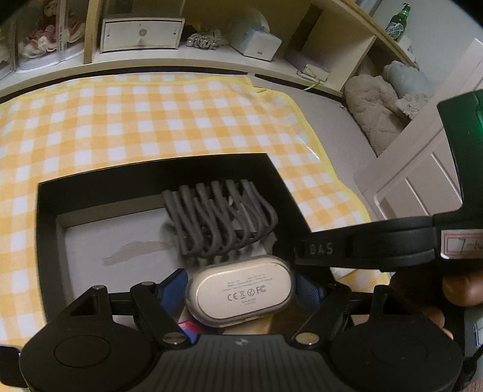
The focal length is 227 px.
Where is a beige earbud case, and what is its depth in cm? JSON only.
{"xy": [240, 291], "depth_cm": 12.9}
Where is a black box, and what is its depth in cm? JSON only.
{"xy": [157, 172], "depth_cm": 16.2}
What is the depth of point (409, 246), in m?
0.07
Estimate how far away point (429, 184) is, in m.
0.28
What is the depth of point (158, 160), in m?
0.15
